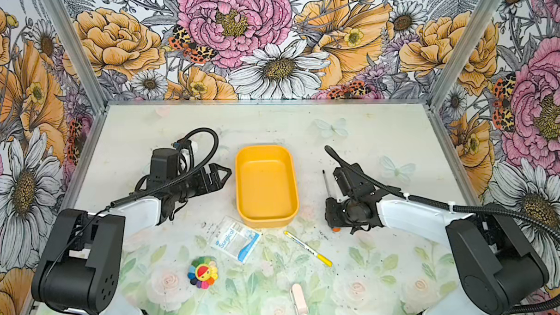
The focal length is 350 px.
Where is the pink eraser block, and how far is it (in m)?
(301, 305), 0.791 m
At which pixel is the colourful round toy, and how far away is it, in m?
(203, 272), 0.849 m
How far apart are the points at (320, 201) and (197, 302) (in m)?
0.417
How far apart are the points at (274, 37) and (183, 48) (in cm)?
29.0
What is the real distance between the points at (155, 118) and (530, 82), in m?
1.073
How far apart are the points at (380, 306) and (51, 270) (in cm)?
70.3
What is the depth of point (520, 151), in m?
0.888
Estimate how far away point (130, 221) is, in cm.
57.7
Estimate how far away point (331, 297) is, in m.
0.827
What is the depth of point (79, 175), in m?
1.103
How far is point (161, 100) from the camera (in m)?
1.278
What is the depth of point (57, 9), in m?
0.974
